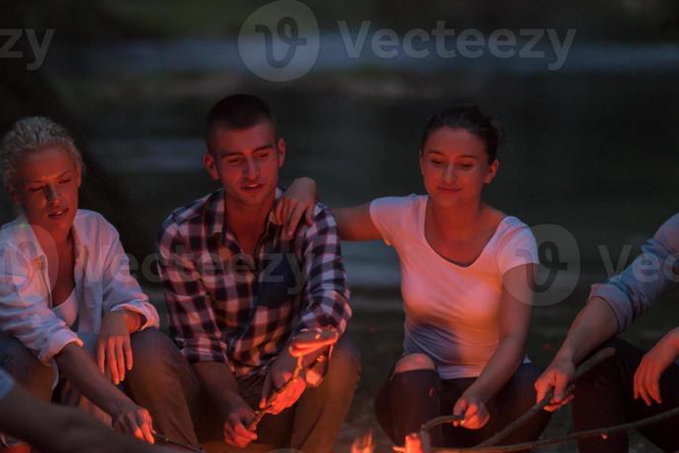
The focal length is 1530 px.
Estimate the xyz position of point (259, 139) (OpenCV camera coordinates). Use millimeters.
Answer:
(-274, -297, 5262)

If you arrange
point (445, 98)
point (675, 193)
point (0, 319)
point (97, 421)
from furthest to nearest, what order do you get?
point (445, 98), point (675, 193), point (0, 319), point (97, 421)

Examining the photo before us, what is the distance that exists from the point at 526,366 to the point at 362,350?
253 centimetres

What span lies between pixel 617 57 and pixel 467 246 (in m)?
25.9

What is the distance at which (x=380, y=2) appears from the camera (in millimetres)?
39738

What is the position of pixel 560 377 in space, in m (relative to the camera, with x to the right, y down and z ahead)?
(0.72, 0.49, 4.98)

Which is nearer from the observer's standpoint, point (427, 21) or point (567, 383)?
point (567, 383)

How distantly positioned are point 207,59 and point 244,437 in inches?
961

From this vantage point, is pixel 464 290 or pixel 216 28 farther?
pixel 216 28

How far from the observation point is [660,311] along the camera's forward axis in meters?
8.93

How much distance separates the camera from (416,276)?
17.9ft

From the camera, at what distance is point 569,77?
1063 inches

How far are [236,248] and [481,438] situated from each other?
3.63ft

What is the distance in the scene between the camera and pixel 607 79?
1043 inches

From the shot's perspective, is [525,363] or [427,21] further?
[427,21]

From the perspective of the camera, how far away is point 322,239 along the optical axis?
5437mm

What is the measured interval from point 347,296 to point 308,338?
28 centimetres

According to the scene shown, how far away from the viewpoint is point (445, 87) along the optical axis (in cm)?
2467

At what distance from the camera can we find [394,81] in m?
26.3

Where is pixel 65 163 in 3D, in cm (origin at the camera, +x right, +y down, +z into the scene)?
(-89, -21, 500)

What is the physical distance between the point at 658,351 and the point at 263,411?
136 centimetres

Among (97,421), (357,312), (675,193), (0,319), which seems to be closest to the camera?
(97,421)

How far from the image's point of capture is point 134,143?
17148 millimetres
